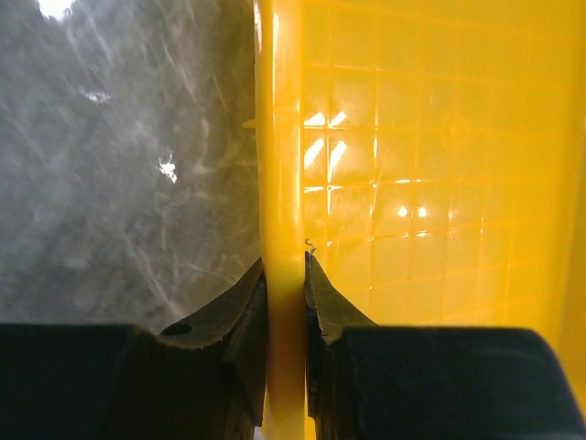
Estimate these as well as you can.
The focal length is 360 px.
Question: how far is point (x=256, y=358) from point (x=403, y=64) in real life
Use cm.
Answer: 16 centimetres.

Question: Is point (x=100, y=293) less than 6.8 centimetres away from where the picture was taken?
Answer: No.

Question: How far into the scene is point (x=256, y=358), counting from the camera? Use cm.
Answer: 9 centimetres.

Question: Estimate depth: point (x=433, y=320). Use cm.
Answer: 22 centimetres.

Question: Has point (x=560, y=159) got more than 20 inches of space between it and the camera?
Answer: No.

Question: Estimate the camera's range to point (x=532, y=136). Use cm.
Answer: 23 centimetres.

